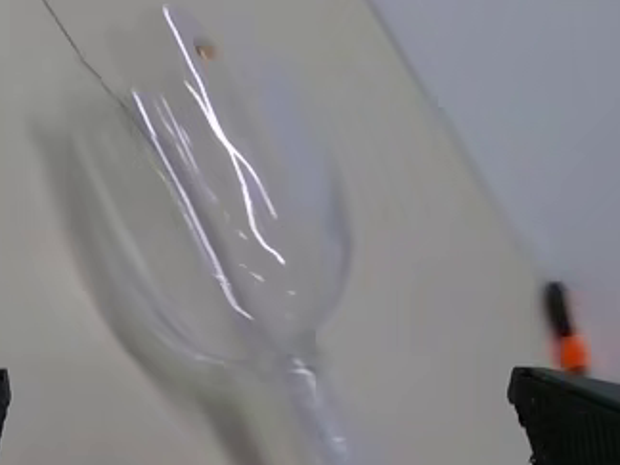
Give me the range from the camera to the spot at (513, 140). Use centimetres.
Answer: About 56.7 centimetres.
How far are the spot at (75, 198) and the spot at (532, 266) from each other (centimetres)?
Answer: About 43.5 centimetres.
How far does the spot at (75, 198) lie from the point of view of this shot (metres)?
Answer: About 0.226 metres.
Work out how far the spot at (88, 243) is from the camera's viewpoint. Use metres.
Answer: About 0.221 metres.
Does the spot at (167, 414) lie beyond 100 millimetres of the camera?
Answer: Yes.
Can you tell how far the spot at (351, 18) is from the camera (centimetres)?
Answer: About 55.7 centimetres.
